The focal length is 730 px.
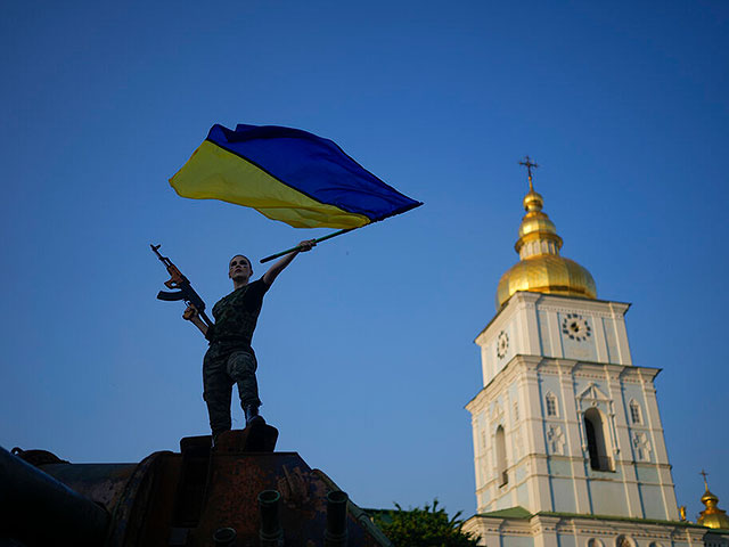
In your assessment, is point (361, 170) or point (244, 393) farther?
point (361, 170)

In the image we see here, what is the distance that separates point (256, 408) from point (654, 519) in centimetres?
3466

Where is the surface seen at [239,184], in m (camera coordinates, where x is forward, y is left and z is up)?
(7.07, 1.20, 0.86)

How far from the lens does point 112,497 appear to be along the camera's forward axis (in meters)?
3.42

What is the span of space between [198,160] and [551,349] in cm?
3324

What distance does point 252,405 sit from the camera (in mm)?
4957

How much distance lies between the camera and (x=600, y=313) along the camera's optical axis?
4003cm

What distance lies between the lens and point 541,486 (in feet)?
111

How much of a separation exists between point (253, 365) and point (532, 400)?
107ft

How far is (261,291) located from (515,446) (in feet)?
109

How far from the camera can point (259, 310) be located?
18.0ft

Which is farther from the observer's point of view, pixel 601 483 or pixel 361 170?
pixel 601 483

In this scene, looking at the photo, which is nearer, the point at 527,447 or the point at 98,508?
the point at 98,508

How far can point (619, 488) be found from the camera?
35031 mm

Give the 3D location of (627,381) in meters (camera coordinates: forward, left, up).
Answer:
(38.28, -13.69, -5.61)

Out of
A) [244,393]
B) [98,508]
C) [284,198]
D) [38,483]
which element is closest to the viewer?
[38,483]

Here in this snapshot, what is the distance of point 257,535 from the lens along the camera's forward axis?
11.3ft

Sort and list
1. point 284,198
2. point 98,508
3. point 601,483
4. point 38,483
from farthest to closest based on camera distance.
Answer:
point 601,483
point 284,198
point 98,508
point 38,483

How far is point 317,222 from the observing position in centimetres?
705

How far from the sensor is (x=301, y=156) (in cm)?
757

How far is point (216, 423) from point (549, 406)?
109 feet

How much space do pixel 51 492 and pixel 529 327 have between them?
36940mm

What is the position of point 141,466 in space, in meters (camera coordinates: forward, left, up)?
(3.60, 1.09, -0.95)
